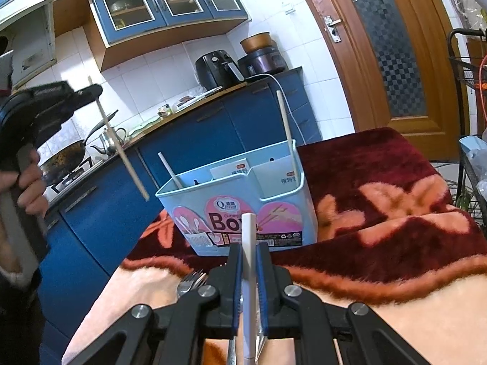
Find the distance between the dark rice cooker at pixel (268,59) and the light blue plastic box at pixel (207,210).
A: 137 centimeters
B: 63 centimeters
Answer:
A
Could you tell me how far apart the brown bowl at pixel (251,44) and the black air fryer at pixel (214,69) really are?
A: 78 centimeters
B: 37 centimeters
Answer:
B
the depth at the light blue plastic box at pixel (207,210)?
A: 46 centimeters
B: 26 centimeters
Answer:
B
